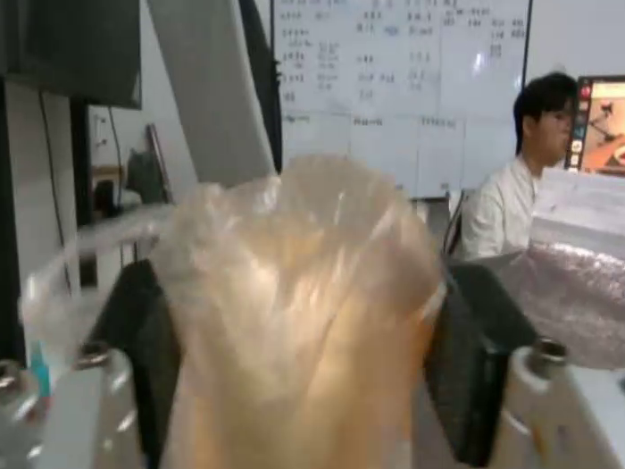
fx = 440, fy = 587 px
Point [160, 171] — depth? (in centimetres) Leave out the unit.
249.5
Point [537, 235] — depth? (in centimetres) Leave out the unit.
29.2
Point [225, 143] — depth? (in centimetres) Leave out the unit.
168.7
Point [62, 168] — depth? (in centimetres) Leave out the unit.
116.2
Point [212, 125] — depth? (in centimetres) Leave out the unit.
169.6
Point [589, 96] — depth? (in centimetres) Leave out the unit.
125.3
